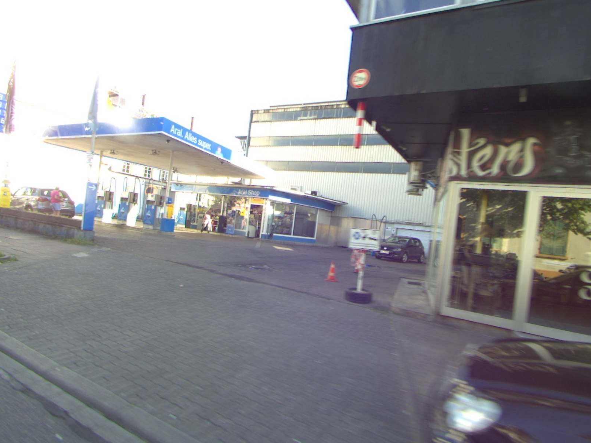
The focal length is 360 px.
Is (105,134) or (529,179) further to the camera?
(105,134)

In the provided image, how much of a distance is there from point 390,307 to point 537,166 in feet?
10.9

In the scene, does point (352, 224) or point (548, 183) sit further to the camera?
point (352, 224)

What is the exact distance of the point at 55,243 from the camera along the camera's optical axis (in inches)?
449

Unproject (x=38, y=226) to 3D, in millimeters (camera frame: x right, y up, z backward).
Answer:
(-9080, -184, -12610)

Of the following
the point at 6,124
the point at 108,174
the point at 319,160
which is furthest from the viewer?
the point at 108,174

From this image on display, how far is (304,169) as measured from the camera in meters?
30.6

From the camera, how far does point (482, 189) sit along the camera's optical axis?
6067mm

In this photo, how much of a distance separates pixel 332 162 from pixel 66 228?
21.1 metres

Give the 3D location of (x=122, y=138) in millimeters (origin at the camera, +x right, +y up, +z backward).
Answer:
(-7730, 3555, -16091)

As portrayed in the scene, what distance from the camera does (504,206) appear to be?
11.2 m

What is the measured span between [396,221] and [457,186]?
68.6ft

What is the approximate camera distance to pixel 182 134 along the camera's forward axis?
597 inches

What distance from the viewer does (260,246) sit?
1826 centimetres

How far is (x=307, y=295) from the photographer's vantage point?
7.47 m

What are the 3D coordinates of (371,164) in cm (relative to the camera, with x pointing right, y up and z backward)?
(577, 412, -2797)

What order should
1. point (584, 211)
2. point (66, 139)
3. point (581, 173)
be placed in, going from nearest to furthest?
point (581, 173) → point (584, 211) → point (66, 139)

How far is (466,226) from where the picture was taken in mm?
11130

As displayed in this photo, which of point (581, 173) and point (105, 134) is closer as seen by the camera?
point (581, 173)

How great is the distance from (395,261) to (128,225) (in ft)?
48.6

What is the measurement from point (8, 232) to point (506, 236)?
55.4 ft

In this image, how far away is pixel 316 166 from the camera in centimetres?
3022

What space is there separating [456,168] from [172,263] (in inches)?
284
